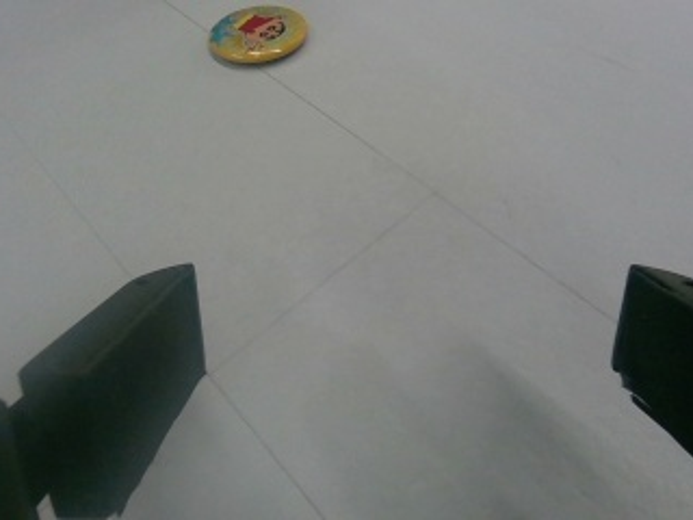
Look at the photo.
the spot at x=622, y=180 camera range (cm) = 16.0
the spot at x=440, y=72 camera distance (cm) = 19.6
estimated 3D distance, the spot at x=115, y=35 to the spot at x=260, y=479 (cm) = 20.9
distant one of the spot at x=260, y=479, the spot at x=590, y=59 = spot at x=590, y=59
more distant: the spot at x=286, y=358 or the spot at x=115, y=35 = spot at x=115, y=35
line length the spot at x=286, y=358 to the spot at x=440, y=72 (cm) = 13.6
